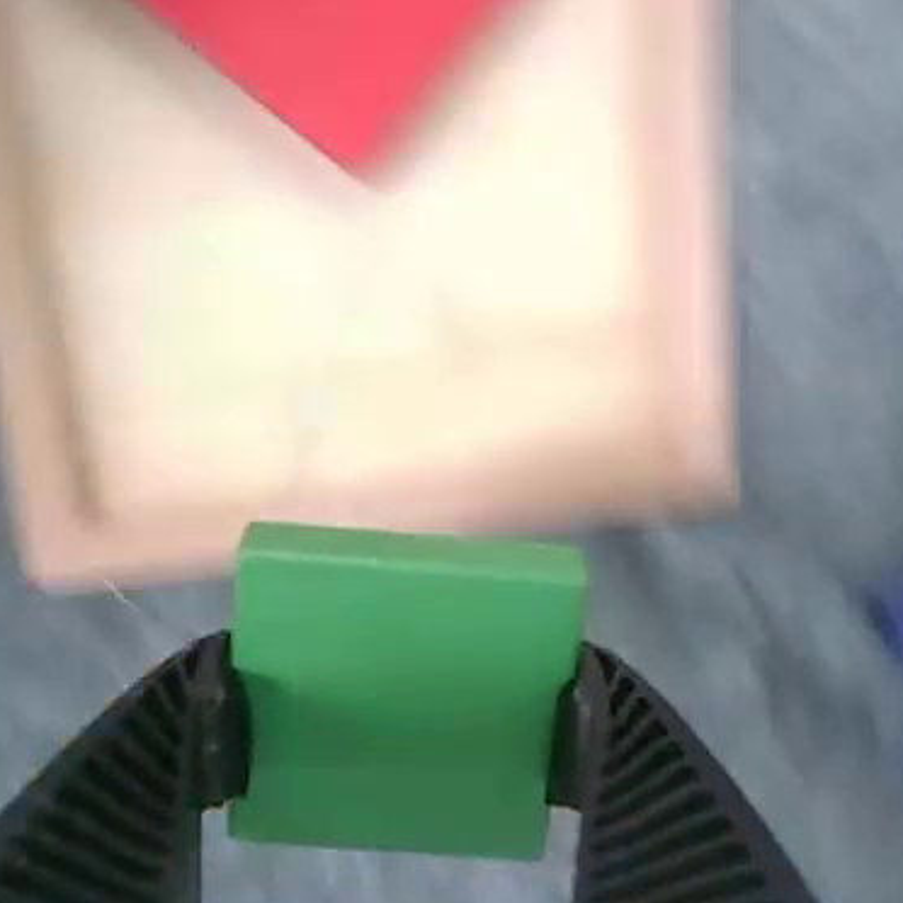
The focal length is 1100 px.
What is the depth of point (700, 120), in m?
0.183
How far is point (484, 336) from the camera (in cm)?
19.1
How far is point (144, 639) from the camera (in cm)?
20.1
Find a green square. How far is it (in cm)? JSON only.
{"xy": [406, 661], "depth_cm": 12.1}
